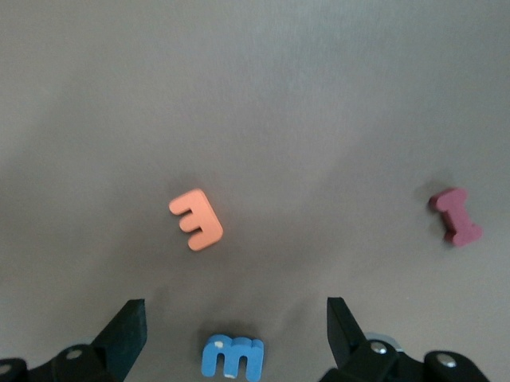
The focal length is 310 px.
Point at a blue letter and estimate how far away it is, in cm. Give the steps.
Position in the image: (233, 358)
Edge pixels: (203, 354), (262, 360)
Size in the image = sqrt((262 - 203)**2 + (360 - 354)**2) = 59 px
Real size ~ 3.6 cm
Distance from the camera = focal length * real size / size in the image = 310 * 3.6 / 59 = 18.9 cm
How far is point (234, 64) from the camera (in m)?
0.170
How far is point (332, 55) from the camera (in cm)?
16.8
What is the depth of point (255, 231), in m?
0.183
